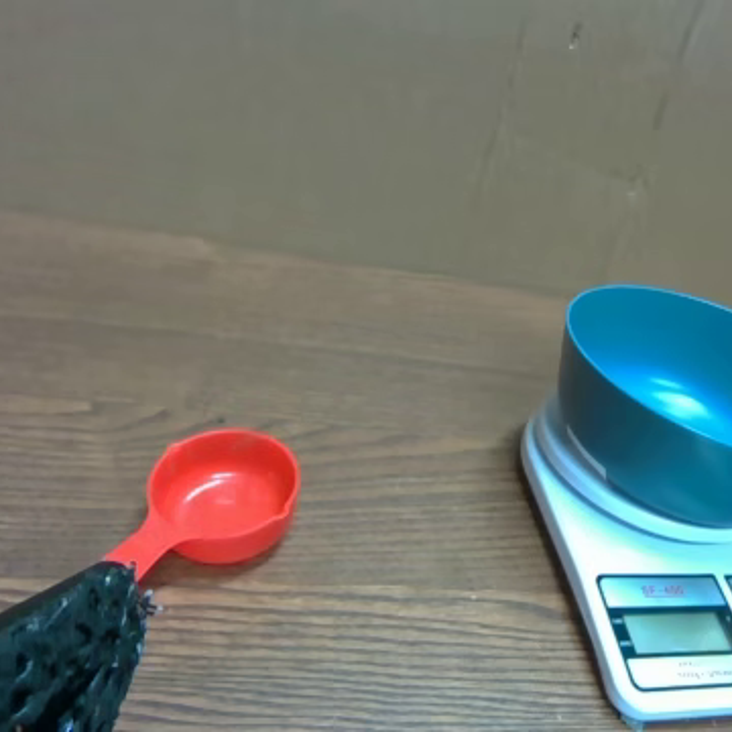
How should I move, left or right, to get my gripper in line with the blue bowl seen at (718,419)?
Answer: Right
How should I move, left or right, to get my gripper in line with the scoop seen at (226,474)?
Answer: Left
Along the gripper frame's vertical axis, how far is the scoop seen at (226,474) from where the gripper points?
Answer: Down: 113 mm
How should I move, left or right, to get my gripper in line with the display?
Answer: Right
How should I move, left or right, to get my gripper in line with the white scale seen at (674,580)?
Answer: Right
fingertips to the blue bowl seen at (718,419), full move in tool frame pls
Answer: Right: 162 mm, down: 144 mm, forward: 296 mm
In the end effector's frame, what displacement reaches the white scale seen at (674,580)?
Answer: Right: 101 mm, down: 161 mm, forward: 172 mm
